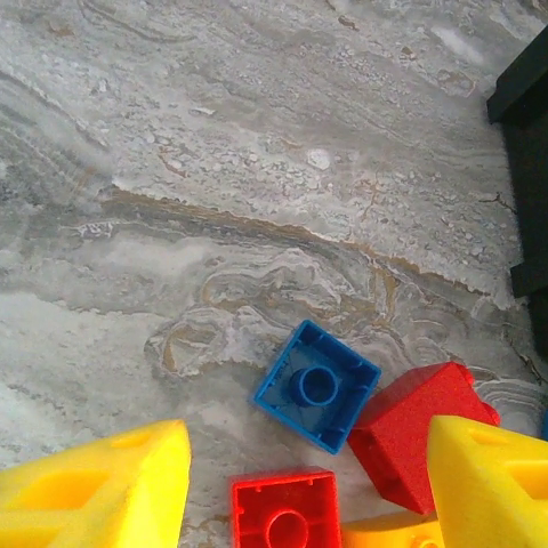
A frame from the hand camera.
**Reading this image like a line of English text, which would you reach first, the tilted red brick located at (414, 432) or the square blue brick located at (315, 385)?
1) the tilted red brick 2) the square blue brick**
2

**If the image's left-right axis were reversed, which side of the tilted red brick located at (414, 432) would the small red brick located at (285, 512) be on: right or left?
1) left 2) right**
2

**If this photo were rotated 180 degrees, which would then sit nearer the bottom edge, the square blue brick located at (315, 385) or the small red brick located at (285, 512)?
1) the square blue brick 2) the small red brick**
1

